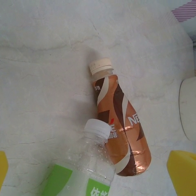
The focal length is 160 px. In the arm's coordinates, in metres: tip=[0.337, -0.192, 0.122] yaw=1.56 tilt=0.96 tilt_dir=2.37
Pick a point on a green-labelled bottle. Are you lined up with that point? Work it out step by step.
Green-labelled bottle: at (80, 176)
Where the gripper would land if lowered straight down: (17, 145)
Offset right in the picture ≈ 0.041 m
Offset up in the picture ≈ -0.027 m
Picture right, in the arm's axes = (cos(yaw), sin(yaw)) = (cos(1.56), sin(1.56)) = (0.011, 1.000)
Picture up, in the arm's axes = (-sin(yaw), cos(yaw)) = (-1.000, 0.011)
Move = offset right * picture right + offset up * picture up = 0.041 * (0.011, 1.000) + (-0.027) * (-1.000, 0.011) = (0.027, 0.041) m
New position = tip + move = (0.337, -0.192) + (0.027, 0.041) = (0.364, -0.151) m
Length of the move = sqrt(0.027^2 + 0.041^2) = 0.049 m
Lined up (within 0.02 m)? 0.049 >= 0.02, so no
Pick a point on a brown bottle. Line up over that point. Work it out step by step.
Brown bottle: at (121, 127)
Where the gripper would land if lowered straight down: (17, 145)
Offset right in the picture ≈ 0.111 m
Offset up in the picture ≈ 0.019 m
Picture right, in the arm's axes = (cos(yaw), sin(yaw)) = (cos(1.56), sin(1.56)) = (0.011, 1.000)
Picture up, in the arm's axes = (-sin(yaw), cos(yaw)) = (-1.000, 0.011)
Move = offset right * picture right + offset up * picture up = 0.111 * (0.011, 1.000) + 0.019 * (-1.000, 0.011) = (-0.018, 0.111) m
New position = tip + move = (0.337, -0.192) + (-0.018, 0.111) = (0.319, -0.081) m
Length of the move = sqrt((-0.018)^2 + 0.111^2) = 0.112 m
Already lined up (within 0.02 m)? 0.112 >= 0.02, so no
